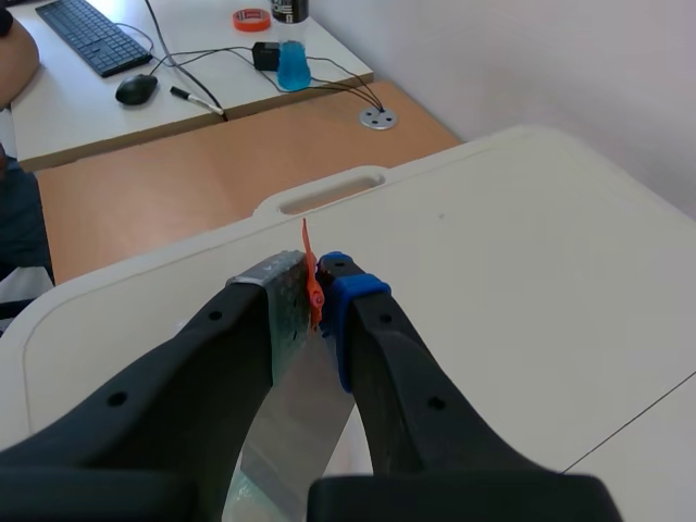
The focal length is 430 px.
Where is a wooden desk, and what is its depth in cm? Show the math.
Position in the image: (197, 163)
Opposite edges: (46, 228), (413, 101)
Apparent size = √((413 − 46)² + (228 − 101)²) = 388 px
Actual size ≈ 70.4 cm
Depth = focal length × actual size / apparent size = 430 × 70.4 / 388 = 78.0 cm
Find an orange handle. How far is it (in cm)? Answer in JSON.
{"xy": [312, 285], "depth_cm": 12.1}
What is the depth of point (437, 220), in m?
0.373
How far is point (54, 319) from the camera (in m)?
0.293
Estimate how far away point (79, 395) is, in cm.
26.3
